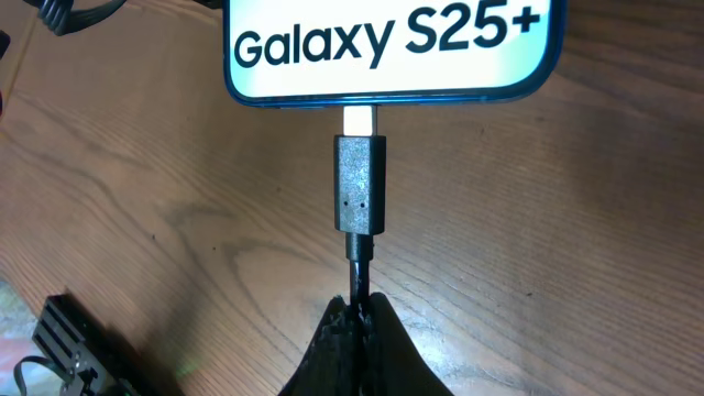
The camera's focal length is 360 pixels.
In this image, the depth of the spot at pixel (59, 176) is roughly 51.7 centimetres.
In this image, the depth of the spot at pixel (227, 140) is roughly 37.5 centimetres.
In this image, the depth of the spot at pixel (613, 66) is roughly 22.9 centimetres.
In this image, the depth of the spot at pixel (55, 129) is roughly 54.0 centimetres.
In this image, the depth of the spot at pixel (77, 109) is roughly 51.9 centimetres.
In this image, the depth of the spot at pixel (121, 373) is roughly 37.2 centimetres.
